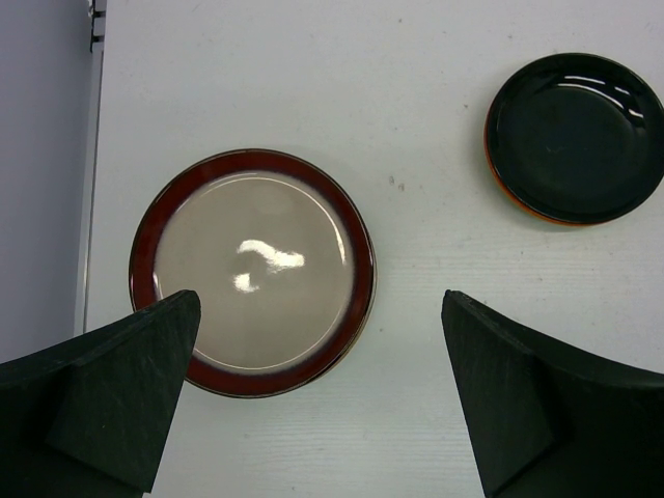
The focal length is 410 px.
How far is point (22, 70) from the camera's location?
367 mm

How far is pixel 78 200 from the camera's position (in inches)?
16.51

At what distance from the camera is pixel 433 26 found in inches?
15.19

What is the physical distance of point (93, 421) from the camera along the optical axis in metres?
0.086

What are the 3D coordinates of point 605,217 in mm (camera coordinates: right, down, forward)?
(221, -30, 327)

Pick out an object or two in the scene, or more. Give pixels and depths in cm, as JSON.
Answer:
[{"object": "black plate", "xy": [576, 135], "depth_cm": 34.7}, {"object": "flat brown-rimmed plate", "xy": [252, 272], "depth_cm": 35.6}]

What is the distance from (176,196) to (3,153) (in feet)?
0.521

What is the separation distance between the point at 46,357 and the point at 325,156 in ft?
1.061

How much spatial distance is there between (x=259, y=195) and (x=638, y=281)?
33.5cm

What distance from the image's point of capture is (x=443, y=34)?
384 millimetres

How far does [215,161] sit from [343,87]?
144mm

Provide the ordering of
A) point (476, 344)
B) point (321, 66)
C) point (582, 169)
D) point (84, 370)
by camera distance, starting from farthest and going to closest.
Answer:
point (321, 66)
point (582, 169)
point (476, 344)
point (84, 370)

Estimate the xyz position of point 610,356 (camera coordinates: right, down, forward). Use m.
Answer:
(0.233, 0.086, 0.339)

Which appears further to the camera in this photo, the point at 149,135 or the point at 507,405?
the point at 149,135

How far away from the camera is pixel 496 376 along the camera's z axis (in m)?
0.100

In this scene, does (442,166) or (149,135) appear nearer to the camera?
(442,166)

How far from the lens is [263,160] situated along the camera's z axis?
0.349m

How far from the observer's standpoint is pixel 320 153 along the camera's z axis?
0.383 meters
